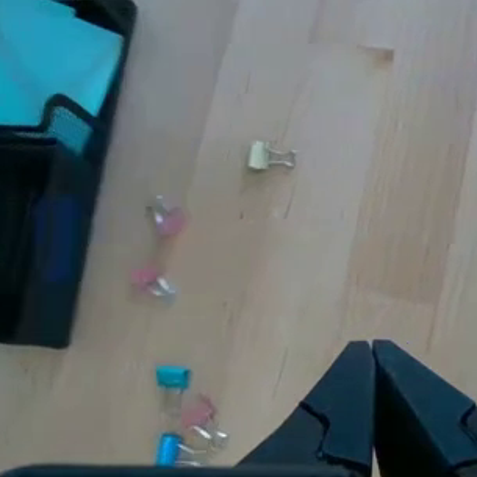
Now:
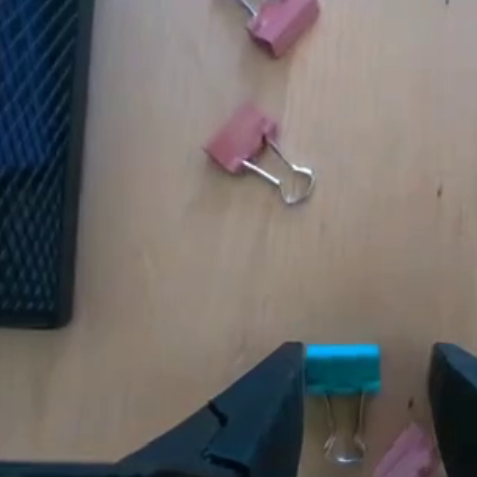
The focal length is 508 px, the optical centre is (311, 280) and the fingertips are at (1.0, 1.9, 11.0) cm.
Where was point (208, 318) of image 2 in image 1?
[125, 349]
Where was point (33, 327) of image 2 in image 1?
[52, 347]
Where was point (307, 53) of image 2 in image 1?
[180, 238]
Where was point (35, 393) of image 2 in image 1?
[49, 378]
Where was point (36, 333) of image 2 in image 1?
[53, 351]
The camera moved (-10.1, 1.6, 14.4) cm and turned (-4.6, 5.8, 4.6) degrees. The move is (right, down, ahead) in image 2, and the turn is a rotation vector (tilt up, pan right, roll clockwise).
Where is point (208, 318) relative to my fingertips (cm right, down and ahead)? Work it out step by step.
Match in image 1: (125, 349)
Lens distortion: small
Without the rotation = (125, 349) rotated by (4.6, -5.8, -4.6) degrees = (71, 327)
Disparity in x = 71 − 208 = -137 px
Pixels from centre = 71 − 311 = -240 px
Depth = (focal length × move right − pixels from centre × move ahead) / disparity = (508 × (-10.1) − (-240) × 14.4) / (-137) = (-5130.8 − (-3456)) / (-137) = -1674.8 / (-137) = 12.2 cm
Right of the camera = (x − centre x) × depth / focal length = (208 − 311) × 12.2 / 508 = -2.5 cm
Down from the camera = (y − centre y) × depth / focal length = (318 − 280) × 12.2 / 508 = 0.9 cm
From the fingertips = (right, down, depth) − fingertips = (-2.5, 0.9, 12.2) − (1.0, 1.9, 11.0) = (-3.5, -1.0, 1.2) cm
Would the fingertips close on that exact spot? maybe
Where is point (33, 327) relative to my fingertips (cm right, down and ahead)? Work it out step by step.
Match in image 1: (52, 347)
Lens distortion: too large to triangulate
Depth by eye ≈ 10.7 cm
Right of the camera = (x − centre x) × depth / focal length = (33 − 311) × 10.7 / 508 = -5.9 cm
Down from the camera = (y − centre y) × depth / focal length = (327 − 280) × 10.7 / 508 = 1.0 cm
From the fingertips = (right, down, depth) − fingertips = (-5.9, 1.0, 10.7) − (1.0, 1.9, 11.0) = (-6.9, -0.9, -0.3) cm
Would the fingertips close on that exact spot? no
